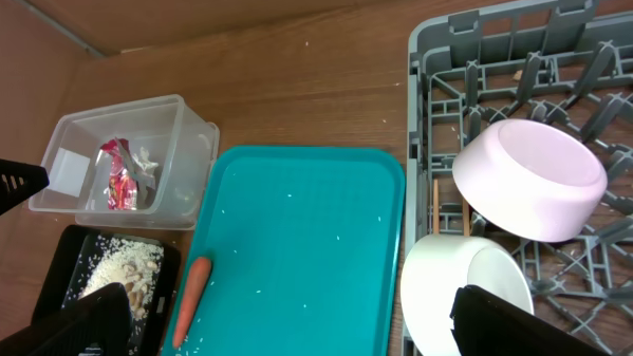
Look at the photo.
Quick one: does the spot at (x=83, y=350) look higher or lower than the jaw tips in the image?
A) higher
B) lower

B

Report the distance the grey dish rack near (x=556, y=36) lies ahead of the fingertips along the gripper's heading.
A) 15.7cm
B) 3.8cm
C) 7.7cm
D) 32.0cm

D

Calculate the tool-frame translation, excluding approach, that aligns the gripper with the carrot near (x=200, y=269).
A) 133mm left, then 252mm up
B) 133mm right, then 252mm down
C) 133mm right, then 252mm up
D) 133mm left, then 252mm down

D

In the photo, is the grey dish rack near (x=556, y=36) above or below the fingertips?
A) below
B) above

B

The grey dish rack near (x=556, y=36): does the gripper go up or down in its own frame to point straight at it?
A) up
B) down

A

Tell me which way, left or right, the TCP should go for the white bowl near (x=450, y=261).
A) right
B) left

A

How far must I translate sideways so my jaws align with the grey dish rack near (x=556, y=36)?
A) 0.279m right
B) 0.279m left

A

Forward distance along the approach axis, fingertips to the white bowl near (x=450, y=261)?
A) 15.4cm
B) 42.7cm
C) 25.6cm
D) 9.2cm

A

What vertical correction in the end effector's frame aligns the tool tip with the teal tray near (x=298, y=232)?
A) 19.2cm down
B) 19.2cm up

A

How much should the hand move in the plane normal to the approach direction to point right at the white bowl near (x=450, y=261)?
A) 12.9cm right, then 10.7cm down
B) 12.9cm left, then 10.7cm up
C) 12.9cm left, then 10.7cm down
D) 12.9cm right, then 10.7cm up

A

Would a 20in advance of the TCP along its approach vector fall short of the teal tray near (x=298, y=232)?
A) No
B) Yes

A

